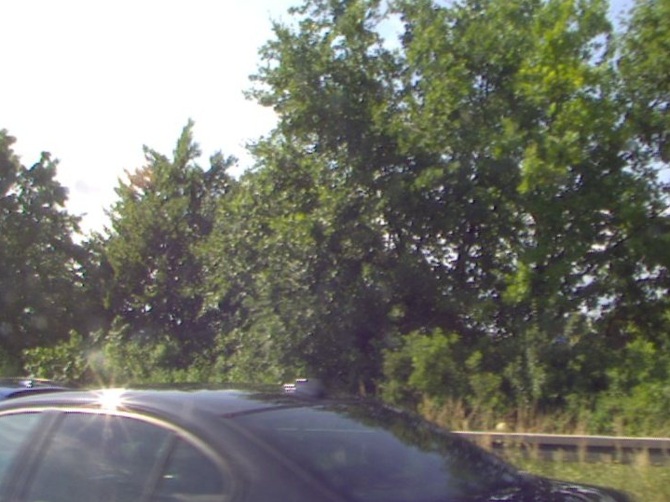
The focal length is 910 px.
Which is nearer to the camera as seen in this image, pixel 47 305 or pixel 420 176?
pixel 420 176

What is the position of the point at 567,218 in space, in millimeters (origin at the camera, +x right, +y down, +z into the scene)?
(3760, -491, 15200)

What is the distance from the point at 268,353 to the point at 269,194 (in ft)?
11.8

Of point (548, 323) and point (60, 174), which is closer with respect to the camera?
point (548, 323)

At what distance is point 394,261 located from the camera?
751 inches

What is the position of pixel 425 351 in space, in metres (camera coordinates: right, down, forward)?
(1.42, 1.53, 14.46)

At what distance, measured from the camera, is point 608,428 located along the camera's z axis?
41.9ft

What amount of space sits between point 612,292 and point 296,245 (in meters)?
6.30

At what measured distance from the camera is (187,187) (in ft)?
76.7

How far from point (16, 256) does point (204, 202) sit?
5084 millimetres

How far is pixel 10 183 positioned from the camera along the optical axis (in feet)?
80.7

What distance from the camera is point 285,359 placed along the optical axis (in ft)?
53.1

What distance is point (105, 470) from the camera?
294 cm

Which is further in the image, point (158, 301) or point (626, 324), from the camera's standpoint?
point (158, 301)

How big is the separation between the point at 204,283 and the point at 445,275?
643cm

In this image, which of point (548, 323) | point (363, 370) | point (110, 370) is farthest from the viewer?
point (110, 370)

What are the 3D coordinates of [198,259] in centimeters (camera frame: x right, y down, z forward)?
(-326, 21, 2171)

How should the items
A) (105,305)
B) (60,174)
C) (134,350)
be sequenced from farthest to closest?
(60,174) > (105,305) > (134,350)

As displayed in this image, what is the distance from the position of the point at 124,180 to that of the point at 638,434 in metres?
17.2

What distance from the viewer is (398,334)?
52.1 feet

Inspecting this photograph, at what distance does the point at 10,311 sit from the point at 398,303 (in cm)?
1250

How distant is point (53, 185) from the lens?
84.1 ft

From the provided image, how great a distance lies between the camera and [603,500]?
9.64 meters
